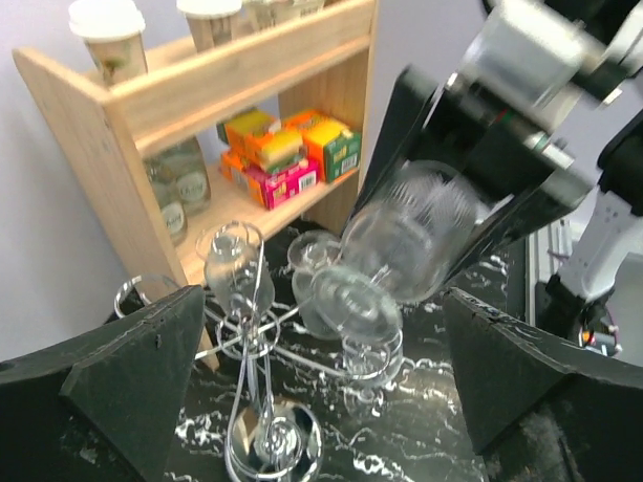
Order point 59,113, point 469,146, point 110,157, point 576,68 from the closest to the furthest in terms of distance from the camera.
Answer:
point 576,68 < point 469,146 < point 110,157 < point 59,113

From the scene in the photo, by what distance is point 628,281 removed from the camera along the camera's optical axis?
0.818 metres

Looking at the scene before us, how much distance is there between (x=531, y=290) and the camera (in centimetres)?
79.4

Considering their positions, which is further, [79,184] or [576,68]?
[79,184]

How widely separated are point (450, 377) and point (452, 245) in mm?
510

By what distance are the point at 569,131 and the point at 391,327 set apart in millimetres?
800

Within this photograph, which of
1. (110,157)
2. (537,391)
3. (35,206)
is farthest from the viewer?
(35,206)

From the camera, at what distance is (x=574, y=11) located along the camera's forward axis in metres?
0.224

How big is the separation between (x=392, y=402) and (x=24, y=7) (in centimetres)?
72.3

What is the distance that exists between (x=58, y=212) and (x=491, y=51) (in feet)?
2.043

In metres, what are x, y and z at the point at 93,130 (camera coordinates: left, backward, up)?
(0.219, -0.393, 0.106)

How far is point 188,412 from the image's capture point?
634 millimetres

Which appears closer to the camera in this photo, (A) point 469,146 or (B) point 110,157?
(A) point 469,146

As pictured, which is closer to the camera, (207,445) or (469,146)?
(469,146)

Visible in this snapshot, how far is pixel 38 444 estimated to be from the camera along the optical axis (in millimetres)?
64

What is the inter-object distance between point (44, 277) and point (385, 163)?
0.572 meters

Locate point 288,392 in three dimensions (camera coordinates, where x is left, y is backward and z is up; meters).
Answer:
(0.053, -0.661, -0.246)

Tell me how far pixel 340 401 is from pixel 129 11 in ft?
1.950

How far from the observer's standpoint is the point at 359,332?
0.224m

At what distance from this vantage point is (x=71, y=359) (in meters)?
0.079

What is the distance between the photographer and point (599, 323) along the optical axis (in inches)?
28.89

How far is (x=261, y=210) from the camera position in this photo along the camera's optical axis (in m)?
0.646

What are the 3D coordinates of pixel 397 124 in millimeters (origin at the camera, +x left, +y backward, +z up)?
(-45, -242, 69)
